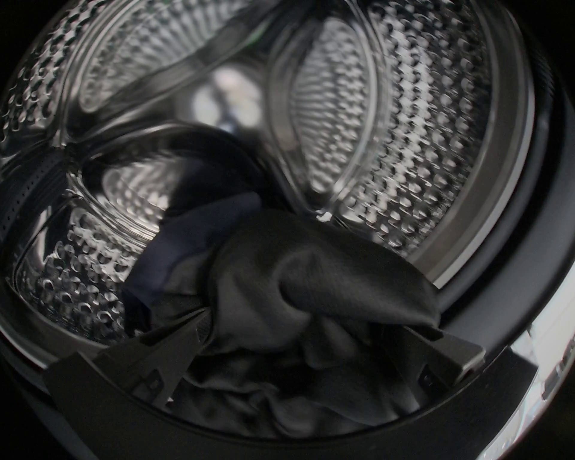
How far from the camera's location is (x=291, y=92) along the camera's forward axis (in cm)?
13.7

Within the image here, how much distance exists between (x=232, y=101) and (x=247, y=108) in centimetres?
1.9

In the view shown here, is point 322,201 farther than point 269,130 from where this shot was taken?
Yes

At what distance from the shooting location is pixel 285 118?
6.16 inches

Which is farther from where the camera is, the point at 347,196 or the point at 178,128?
the point at 347,196

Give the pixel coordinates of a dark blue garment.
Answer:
(191,233)

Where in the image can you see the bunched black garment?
(311, 287)

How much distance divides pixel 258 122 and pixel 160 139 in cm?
11.3

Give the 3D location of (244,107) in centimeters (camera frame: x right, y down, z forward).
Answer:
(-4.5, -13.0, 13.7)

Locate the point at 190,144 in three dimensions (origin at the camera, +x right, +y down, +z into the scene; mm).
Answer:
(-105, -92, 140)

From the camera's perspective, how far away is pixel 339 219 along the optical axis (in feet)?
0.983

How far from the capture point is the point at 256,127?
0.156m

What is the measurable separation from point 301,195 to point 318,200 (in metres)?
0.046

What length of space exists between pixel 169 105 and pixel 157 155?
0.196ft

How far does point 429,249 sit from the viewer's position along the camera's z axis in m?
0.192

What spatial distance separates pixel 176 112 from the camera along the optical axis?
0.380 ft

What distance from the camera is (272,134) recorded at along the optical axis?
166mm

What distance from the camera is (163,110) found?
11.0 centimetres
